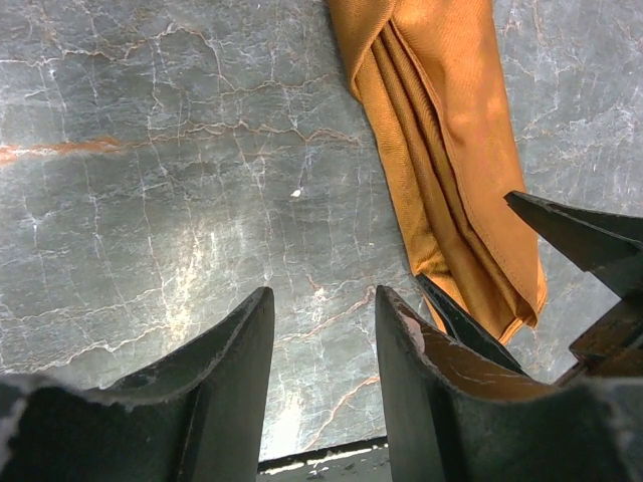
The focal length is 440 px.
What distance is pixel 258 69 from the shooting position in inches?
7.24

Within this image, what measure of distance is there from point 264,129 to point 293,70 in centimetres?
2.9

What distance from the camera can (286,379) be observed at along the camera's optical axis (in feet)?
0.81

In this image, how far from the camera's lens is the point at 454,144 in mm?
237

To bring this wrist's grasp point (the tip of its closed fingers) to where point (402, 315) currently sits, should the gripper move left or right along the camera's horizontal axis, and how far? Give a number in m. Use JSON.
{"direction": "right", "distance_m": 0.020}

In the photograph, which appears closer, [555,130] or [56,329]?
[56,329]

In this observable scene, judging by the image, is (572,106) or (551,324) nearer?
(572,106)

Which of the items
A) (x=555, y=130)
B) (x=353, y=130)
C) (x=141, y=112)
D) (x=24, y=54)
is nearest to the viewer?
(x=24, y=54)

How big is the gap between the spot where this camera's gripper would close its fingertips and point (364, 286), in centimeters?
10.8

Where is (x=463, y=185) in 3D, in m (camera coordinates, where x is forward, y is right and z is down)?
(0.247, 0.081, -0.032)

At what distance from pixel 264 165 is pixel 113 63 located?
2.80 inches

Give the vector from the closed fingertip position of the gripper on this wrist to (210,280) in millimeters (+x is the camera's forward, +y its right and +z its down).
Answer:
(53, -52, -1)

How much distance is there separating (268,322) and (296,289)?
0.326ft

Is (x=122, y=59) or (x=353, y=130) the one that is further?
(x=353, y=130)

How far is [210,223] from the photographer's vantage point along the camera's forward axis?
19.4 cm

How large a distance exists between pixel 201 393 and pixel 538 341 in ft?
1.28

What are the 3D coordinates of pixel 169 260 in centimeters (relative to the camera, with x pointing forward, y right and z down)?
(19.0, -6.6, 0.9)

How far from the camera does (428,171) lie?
0.774 ft

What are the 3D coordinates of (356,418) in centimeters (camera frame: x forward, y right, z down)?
(28.7, 2.3, 11.8)

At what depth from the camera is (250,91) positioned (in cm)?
18.5

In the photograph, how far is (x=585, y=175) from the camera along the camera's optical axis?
0.34 meters

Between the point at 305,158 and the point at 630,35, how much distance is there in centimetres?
28.1

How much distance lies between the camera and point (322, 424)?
0.891ft

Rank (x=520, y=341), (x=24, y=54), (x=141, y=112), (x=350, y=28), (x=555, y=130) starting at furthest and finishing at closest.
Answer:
(x=520, y=341) → (x=555, y=130) → (x=350, y=28) → (x=141, y=112) → (x=24, y=54)

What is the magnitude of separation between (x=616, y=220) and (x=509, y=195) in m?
0.06

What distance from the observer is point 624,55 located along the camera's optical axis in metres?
0.32

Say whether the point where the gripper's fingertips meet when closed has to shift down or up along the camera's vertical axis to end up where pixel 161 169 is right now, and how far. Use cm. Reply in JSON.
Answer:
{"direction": "up", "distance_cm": 4.8}
